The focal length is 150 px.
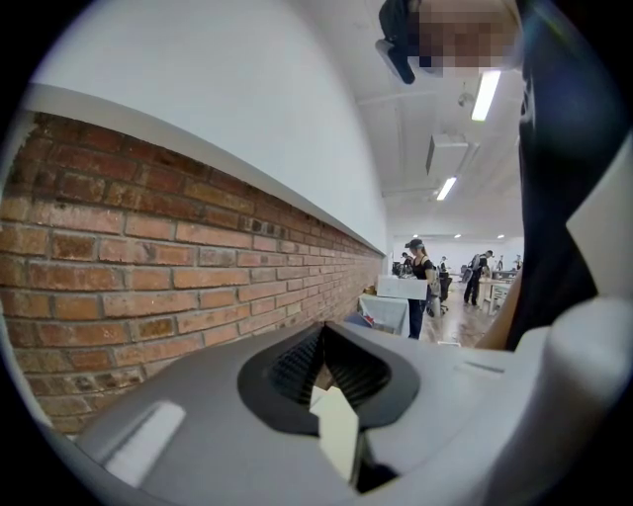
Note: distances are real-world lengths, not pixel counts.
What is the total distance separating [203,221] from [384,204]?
156.60 inches

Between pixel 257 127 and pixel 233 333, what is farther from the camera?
pixel 233 333

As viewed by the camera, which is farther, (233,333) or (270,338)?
(233,333)

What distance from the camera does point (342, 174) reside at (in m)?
0.829

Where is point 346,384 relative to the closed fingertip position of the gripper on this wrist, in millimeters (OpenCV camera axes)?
(11, 33, -34)

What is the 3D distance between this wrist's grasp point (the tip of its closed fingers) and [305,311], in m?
0.719

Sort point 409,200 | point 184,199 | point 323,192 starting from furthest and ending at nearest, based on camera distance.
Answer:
1. point 409,200
2. point 323,192
3. point 184,199

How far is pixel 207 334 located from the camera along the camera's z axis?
334 millimetres

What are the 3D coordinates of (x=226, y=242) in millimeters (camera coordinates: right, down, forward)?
(-273, -26, 405)

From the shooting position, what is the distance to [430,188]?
105.03 inches

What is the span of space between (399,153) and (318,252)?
245.8 centimetres

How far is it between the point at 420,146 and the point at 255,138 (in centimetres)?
288.7

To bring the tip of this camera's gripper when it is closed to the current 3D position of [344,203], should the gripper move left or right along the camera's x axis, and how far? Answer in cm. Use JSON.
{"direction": "right", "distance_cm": 15.5}

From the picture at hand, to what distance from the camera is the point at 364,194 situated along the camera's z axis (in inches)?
53.62

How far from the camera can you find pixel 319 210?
640 mm

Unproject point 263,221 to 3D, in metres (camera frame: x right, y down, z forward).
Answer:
(-0.200, -0.110, 0.530)

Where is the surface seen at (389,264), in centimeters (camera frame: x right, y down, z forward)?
(224.8, 41.0, 441.1)

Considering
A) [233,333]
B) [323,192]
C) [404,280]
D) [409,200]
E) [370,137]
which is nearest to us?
[233,333]

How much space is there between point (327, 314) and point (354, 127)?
1.626 m

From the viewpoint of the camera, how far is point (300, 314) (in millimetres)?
733

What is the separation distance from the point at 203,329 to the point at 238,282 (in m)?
0.178

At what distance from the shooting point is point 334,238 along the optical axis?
43.50 inches

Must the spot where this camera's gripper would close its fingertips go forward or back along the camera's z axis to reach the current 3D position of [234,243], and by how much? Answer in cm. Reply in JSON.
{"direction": "forward", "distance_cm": 32.1}

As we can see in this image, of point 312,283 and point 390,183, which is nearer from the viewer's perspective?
point 312,283

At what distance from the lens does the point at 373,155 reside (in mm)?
2091

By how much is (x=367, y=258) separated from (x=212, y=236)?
84.07 inches

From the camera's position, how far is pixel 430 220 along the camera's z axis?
3838mm
